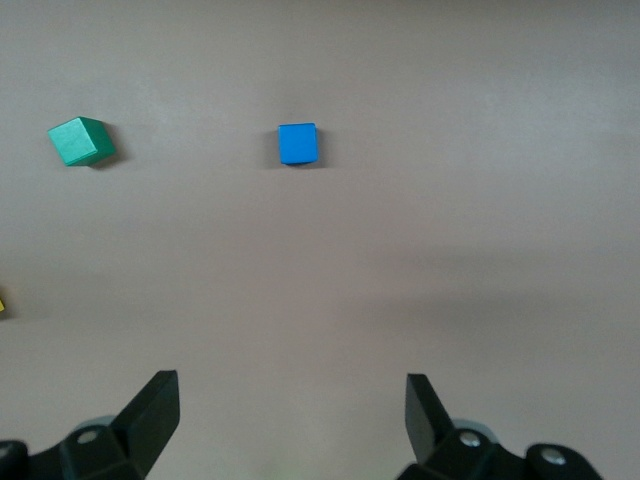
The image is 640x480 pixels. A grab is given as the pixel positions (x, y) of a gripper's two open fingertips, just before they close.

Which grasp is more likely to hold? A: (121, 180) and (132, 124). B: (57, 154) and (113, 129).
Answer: B

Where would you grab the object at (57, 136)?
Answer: [[82, 170], [90, 114]]

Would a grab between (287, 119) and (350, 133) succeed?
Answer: No

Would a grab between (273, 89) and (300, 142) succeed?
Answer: No

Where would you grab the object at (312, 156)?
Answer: [[273, 146], [323, 143]]

